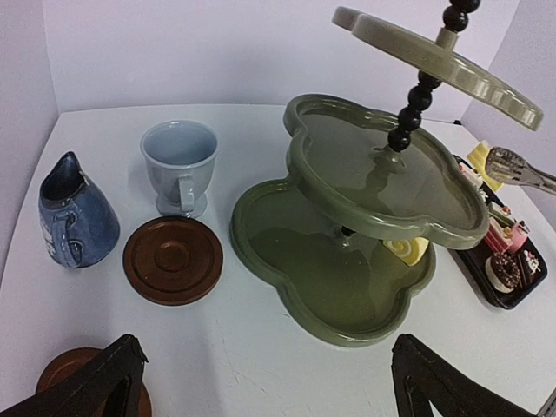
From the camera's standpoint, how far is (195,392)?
0.219 m

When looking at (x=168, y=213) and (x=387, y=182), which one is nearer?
(x=387, y=182)

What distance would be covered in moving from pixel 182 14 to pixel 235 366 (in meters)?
0.524

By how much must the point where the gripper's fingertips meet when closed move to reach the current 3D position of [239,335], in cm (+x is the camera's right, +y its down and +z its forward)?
(-2.9, 7.5, 17.3)

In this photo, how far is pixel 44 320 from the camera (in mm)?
222

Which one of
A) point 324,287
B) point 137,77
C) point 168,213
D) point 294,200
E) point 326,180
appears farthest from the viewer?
point 137,77

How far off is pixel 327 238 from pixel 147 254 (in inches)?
8.60

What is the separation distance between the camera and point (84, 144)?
0.407m

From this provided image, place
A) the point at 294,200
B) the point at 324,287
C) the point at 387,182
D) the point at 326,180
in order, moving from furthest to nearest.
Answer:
the point at 294,200, the point at 324,287, the point at 387,182, the point at 326,180

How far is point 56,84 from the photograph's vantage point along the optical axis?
43.0 centimetres

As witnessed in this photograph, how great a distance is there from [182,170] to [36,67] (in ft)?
1.180

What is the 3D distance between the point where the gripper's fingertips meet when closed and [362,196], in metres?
0.164

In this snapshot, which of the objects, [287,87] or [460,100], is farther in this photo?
[460,100]

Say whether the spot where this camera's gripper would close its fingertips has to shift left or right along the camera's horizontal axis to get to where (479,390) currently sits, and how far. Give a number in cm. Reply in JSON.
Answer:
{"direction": "right", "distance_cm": 5.5}

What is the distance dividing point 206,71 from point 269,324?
460 millimetres

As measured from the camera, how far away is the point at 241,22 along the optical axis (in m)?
0.463

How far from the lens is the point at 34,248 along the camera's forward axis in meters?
0.271

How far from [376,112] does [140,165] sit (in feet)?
1.100

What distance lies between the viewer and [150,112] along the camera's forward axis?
501mm

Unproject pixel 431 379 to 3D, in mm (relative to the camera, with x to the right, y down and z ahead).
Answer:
(46, 50, 65)

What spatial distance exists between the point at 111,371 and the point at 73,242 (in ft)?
0.754

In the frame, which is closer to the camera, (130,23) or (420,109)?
(420,109)

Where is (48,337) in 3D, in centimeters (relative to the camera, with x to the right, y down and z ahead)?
(-21.8, 13.2, 21.2)

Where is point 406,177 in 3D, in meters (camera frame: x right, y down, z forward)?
(0.135, -0.026, 0.271)

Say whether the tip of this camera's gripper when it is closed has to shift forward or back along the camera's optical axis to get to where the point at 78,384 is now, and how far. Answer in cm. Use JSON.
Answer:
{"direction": "back", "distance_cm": 3.6}

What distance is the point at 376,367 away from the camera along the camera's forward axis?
10.35 inches

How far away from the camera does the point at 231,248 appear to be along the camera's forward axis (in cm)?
33.7
